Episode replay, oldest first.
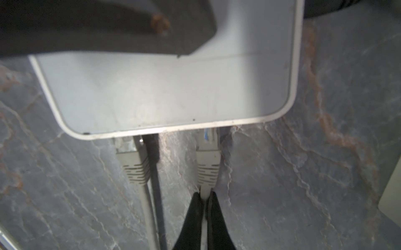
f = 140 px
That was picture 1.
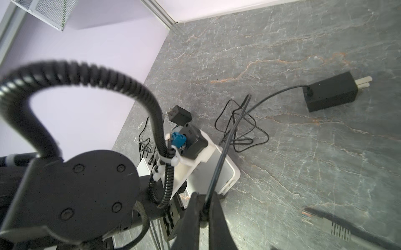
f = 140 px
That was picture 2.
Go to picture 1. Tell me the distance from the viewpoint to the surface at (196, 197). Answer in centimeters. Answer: 8.5
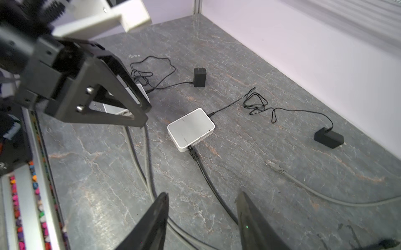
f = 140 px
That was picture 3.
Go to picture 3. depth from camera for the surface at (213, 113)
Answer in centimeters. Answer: 38.9
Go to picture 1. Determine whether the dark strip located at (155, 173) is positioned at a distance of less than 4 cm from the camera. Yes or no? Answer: No
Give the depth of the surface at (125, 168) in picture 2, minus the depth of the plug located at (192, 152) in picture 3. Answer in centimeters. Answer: -19.9
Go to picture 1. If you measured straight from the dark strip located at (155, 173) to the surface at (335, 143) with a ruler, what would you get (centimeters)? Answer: 11.7
